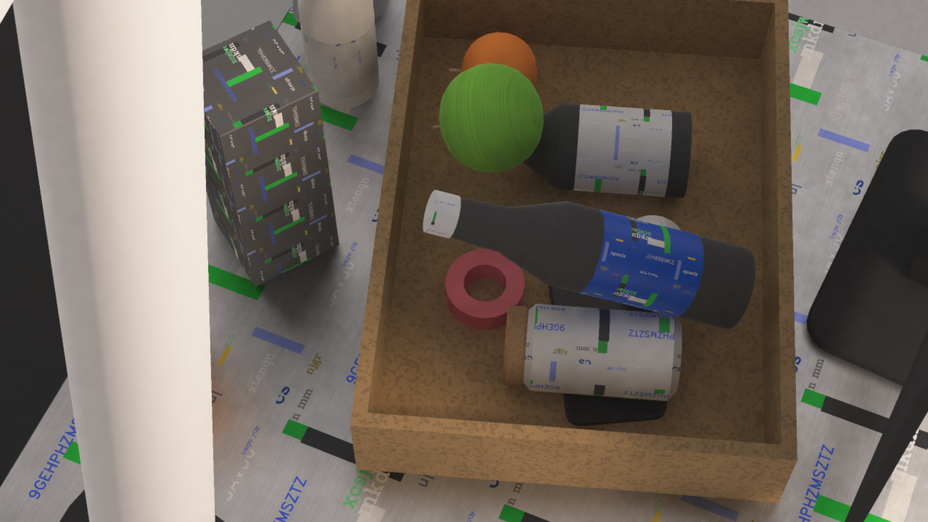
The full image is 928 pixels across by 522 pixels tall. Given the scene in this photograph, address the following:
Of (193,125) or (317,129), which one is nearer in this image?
(193,125)

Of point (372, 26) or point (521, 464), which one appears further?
point (372, 26)

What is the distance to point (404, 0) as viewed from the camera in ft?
4.48

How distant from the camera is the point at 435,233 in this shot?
1.09 meters

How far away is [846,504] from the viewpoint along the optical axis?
1134 mm

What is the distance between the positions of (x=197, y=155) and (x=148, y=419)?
16.5cm

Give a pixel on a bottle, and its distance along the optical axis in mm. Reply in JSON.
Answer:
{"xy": [615, 150], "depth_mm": 1210}

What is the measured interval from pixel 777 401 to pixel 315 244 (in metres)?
0.36

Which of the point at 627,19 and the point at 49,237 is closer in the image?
the point at 49,237

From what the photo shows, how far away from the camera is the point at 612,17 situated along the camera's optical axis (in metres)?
1.30

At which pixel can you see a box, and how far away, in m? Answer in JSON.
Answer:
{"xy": [266, 154], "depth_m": 1.095}

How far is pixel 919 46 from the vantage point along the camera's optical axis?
7.978 feet

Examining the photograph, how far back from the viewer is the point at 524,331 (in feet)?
3.72

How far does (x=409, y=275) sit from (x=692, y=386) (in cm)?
22.9

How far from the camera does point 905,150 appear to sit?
50.15 inches

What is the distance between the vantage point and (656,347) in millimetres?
1124

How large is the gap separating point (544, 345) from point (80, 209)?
0.53 metres

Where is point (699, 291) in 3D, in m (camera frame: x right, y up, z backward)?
(0.164, -0.021, -1.114)

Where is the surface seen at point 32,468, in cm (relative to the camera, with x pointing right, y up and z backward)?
(-30.8, -14.9, -115.0)
